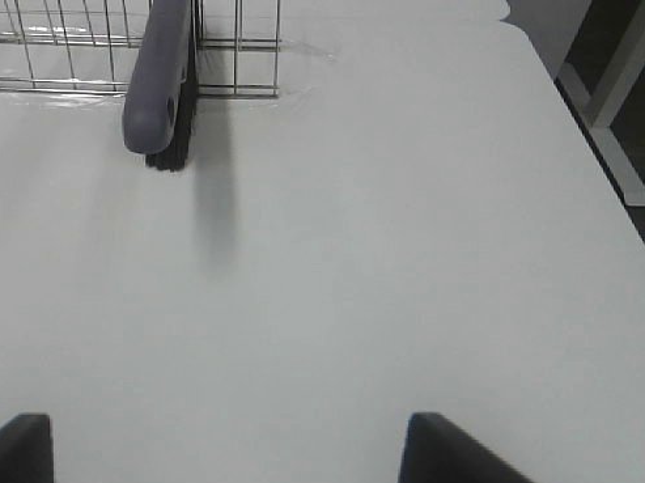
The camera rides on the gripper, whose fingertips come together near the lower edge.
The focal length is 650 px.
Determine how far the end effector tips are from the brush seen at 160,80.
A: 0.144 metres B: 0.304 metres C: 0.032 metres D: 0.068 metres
B

